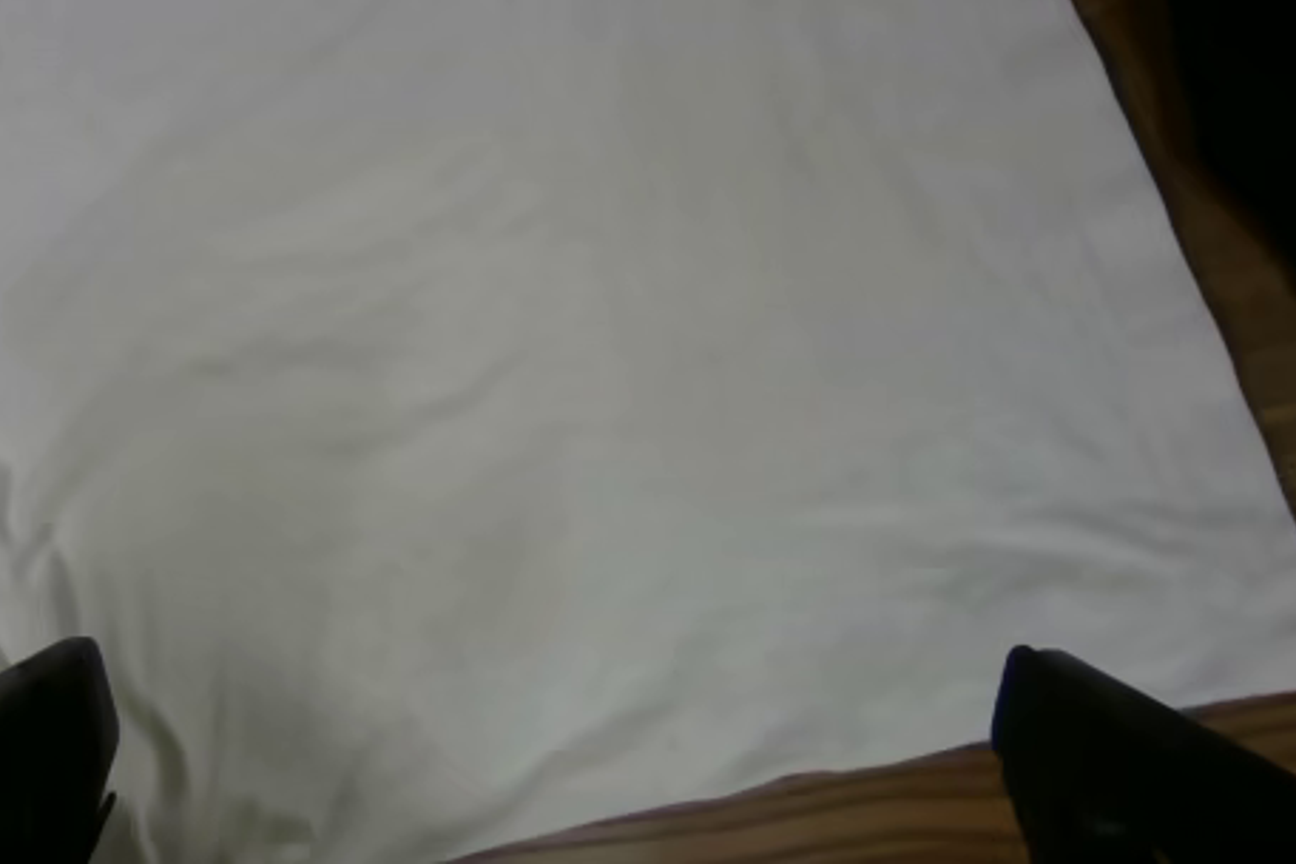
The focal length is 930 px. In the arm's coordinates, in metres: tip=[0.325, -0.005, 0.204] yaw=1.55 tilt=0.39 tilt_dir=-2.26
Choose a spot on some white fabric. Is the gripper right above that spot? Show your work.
White fabric: pixel (441, 291)
Spot straight below the gripper: (787, 338)
Offset right in the image ≈ -0.124 m
Offset up in the image ≈ 0.009 m
Image right, in the arm's axes = (cos(yaw), sin(yaw)) = (cos(1.55), sin(1.55)) = (0.021, 1.000)
Image up, in the arm's axes = (-sin(yaw), cos(yaw)) = (-1.000, 0.021)
Move = offset right * image right + offset up * image up = -0.124 * (0.021, 1.000) + 0.009 * (-1.000, 0.021) = (-0.012, -0.124) m
Goal = tip + move = (0.325, -0.005) + (-0.012, -0.124) = (0.313, -0.129) m
Length of the move = sqrt((-0.012)^2 + (-0.124)^2) = 0.125 m
Lined up (within 0.02 m)? 0.125 >= 0.02, so no
